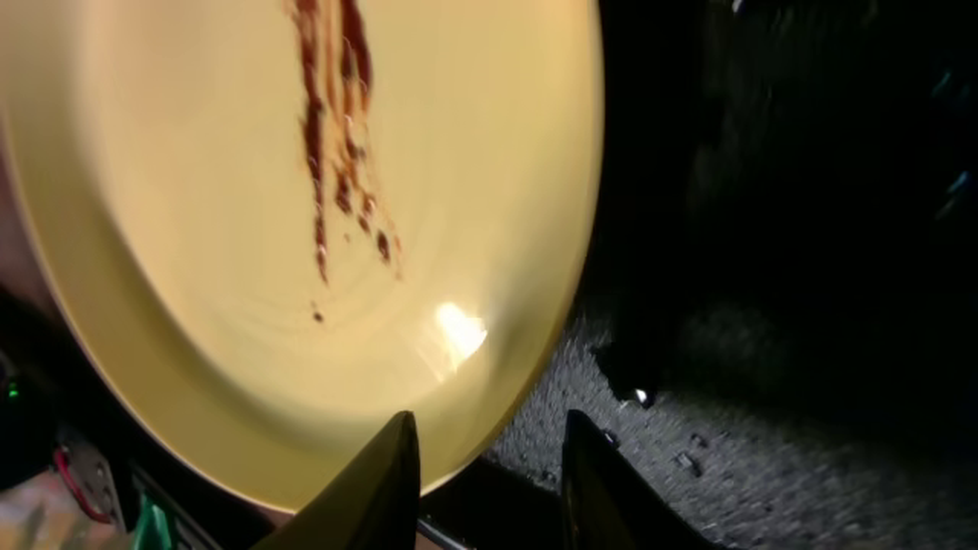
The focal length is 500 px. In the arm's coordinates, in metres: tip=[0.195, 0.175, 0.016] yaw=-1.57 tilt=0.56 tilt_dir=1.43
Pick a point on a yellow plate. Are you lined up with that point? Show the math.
Yellow plate: at (155, 97)
Where the gripper would land: (545, 387)
Offset right in the picture ≈ -0.130 m
Offset up in the picture ≈ 0.063 m
Picture right, in the arm's axes = (cos(yaw), sin(yaw)) = (cos(-1.57), sin(-1.57)) = (0.001, -1.000)
Picture up, in the arm's axes = (-sin(yaw), cos(yaw)) = (1.000, 0.001)
Move = offset right × picture right + offset up × picture up = -0.130 × (0.001, -1.000) + 0.063 × (1.000, 0.001) = (0.063, 0.130) m
New position = tip + move = (0.195, 0.175) + (0.063, 0.130) = (0.258, 0.305) m
Length of the move = √(0.063² + 0.130²) = 0.144 m
Lined up (within 0.02 m)? 0.144 ≥ 0.02, so no
